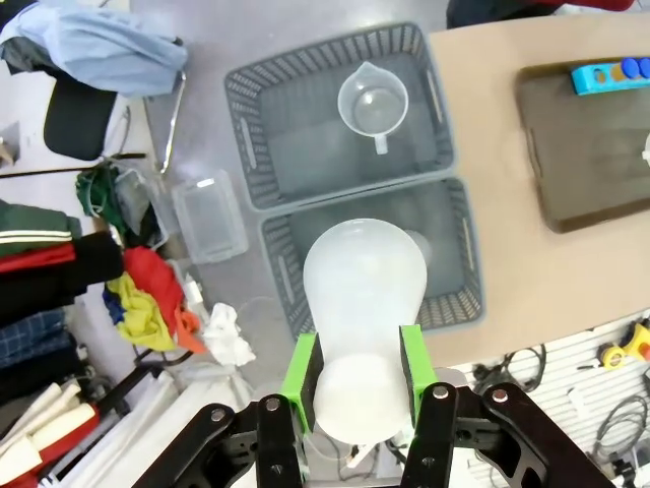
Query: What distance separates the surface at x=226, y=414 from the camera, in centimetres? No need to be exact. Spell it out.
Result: Ten centimetres.
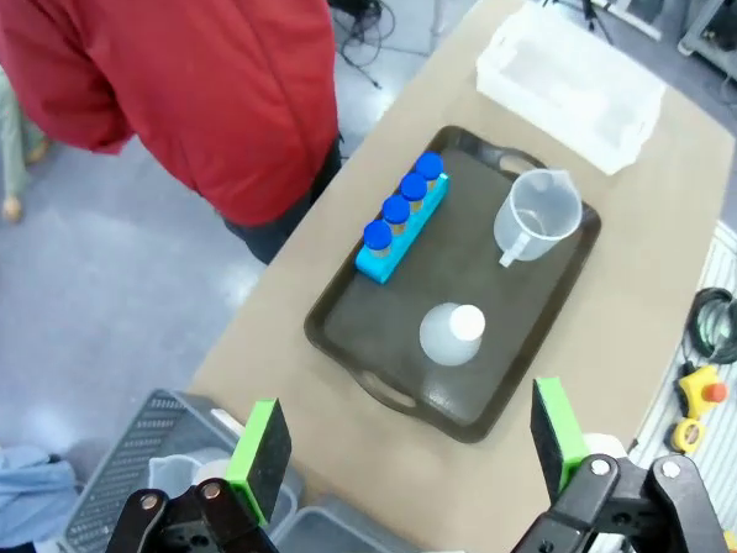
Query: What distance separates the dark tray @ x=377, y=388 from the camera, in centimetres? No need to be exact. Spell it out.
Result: Fifty-nine centimetres.
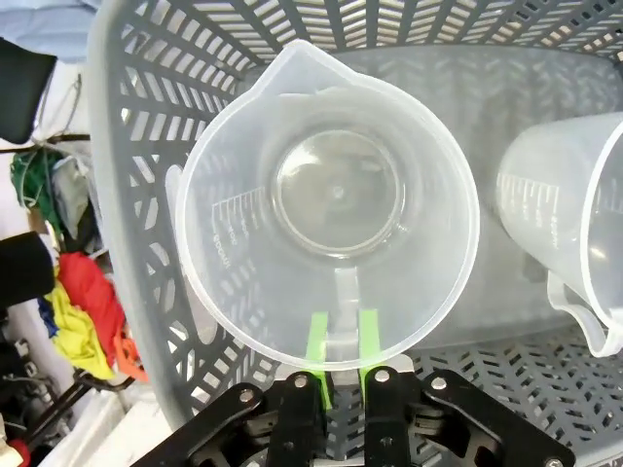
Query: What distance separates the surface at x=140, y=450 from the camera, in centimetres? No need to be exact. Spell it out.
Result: One hundred twelve centimetres.
